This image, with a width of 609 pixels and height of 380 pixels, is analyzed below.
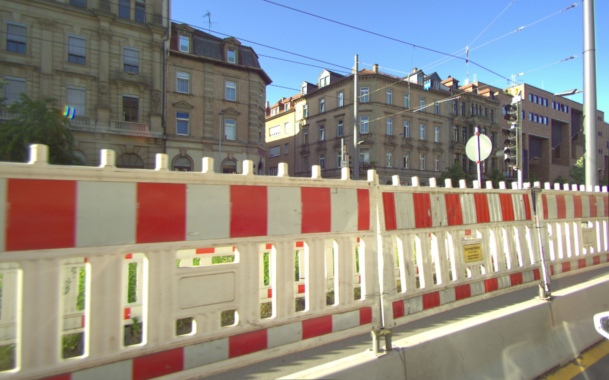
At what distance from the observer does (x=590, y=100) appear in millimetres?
9315

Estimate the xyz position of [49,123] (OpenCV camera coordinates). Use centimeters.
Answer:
(-1453, -375, 1765)

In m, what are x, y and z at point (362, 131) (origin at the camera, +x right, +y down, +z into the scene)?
(6.59, -6.98, 37.39)

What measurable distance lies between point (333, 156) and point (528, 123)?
40.1 m

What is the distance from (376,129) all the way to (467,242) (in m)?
32.8

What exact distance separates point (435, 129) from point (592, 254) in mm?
43038

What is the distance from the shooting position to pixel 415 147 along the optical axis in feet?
134

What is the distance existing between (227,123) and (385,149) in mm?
20224

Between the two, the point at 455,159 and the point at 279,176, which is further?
the point at 279,176

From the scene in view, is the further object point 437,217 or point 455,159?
point 455,159

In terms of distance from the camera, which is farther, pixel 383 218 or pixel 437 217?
pixel 437 217

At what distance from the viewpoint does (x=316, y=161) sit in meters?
42.8

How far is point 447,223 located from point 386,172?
36.7 meters

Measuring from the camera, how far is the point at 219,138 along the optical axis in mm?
27709

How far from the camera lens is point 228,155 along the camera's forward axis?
2828 centimetres

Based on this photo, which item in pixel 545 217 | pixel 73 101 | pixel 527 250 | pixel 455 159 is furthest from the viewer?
pixel 455 159

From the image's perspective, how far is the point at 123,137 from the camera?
24147 mm

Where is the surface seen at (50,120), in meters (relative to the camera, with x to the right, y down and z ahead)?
(-14.48, -3.88, 17.62)

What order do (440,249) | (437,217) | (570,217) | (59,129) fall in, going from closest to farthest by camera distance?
(437,217)
(570,217)
(440,249)
(59,129)

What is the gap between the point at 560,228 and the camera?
11.4 ft

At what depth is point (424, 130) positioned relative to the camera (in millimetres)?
41823

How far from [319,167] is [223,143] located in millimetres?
16833

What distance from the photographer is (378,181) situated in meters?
37.6
